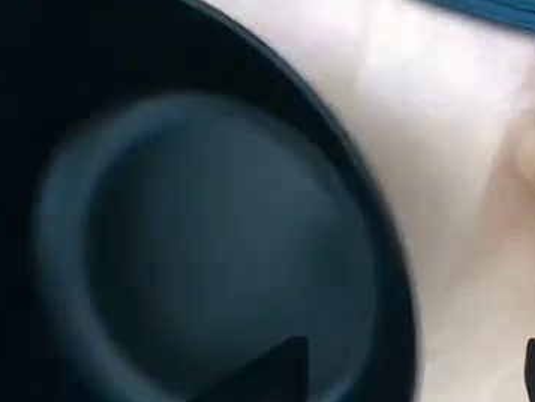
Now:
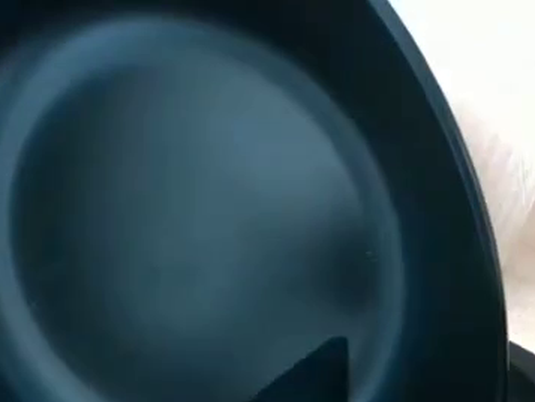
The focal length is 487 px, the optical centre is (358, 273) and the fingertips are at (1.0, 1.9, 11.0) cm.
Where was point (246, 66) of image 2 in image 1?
[235, 120]
